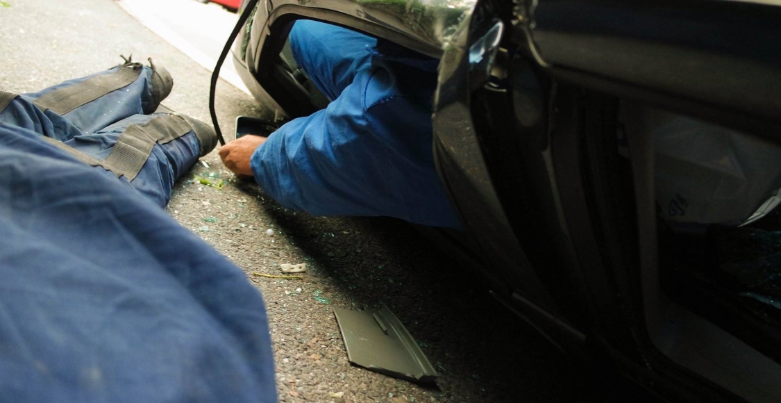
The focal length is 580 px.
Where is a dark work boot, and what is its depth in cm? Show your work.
Location: (160, 82)
Edges: (150, 58), (160, 104)
Span in the image = √((160 − 150)² + (104 − 58)²) = 47 px
Real span ≈ 13.1 cm
Distance from the camera = focal length × real span / span in the image = 580 × 13.1 / 47 = 161.7 cm
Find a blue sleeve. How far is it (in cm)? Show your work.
Location: (357, 157)
Edges: (253, 153), (432, 162)
Span in the image = √((432 − 253)² + (162 − 153)²) = 179 px
Real span ≈ 33.5 cm
Distance from the camera = focal length × real span / span in the image = 580 × 33.5 / 179 = 108.5 cm
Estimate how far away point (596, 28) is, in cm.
69.0
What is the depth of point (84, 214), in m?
0.75
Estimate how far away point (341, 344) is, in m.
1.10
